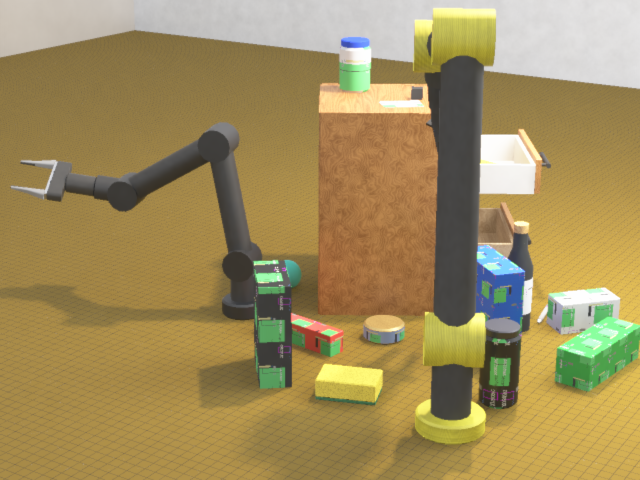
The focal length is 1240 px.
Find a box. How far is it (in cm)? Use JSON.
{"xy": [272, 324], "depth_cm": 229.4}
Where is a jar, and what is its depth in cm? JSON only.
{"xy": [354, 65], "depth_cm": 270.1}
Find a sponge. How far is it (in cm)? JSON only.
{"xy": [348, 384], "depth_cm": 226.6}
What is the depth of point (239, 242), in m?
2.615
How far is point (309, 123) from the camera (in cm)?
438.4
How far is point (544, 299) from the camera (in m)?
2.777
